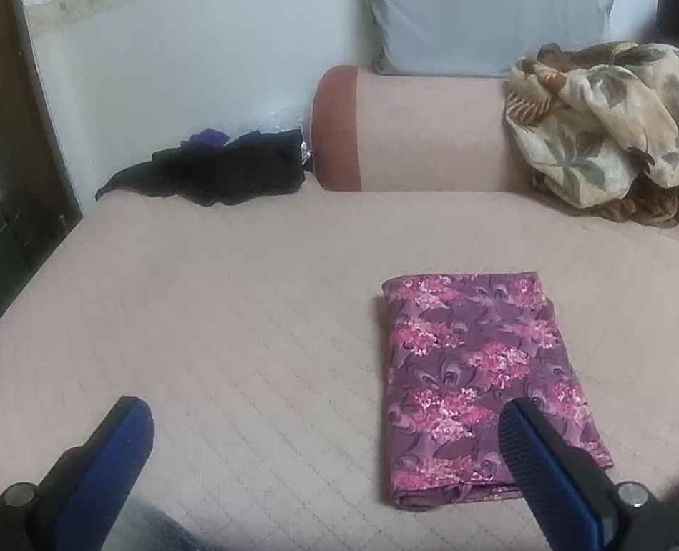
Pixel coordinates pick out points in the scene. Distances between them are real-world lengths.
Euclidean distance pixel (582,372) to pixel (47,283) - 87.7 cm.
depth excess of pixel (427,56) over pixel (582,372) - 42.7 cm.
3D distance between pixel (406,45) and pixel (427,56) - 5.3 cm.
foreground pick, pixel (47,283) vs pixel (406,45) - Pixel (47,283).
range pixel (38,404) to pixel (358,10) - 106.1 cm.
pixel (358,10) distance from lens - 94.7 cm.
